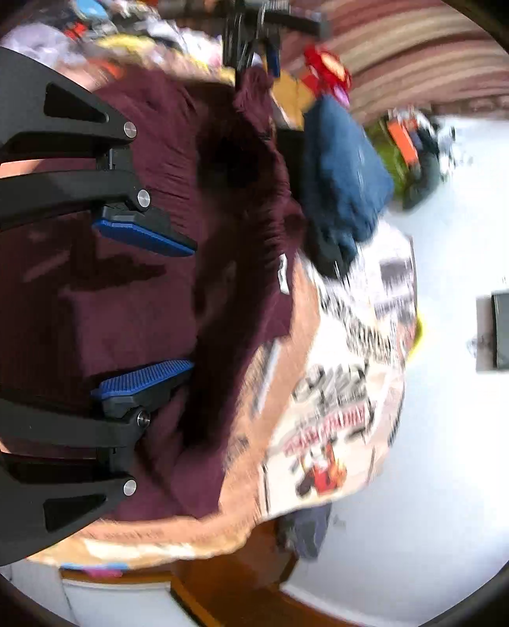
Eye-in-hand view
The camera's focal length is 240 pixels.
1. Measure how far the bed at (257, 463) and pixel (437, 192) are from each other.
1.887 meters
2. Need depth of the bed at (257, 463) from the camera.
0.308 meters
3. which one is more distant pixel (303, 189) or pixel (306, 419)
pixel (306, 419)
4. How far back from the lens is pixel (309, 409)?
0.363 meters
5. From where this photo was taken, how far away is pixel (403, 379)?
0.537 meters
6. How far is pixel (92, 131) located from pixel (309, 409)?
0.413 meters
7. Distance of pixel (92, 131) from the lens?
0.044 meters
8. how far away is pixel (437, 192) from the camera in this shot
1.176 meters
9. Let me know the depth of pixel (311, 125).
0.294 meters
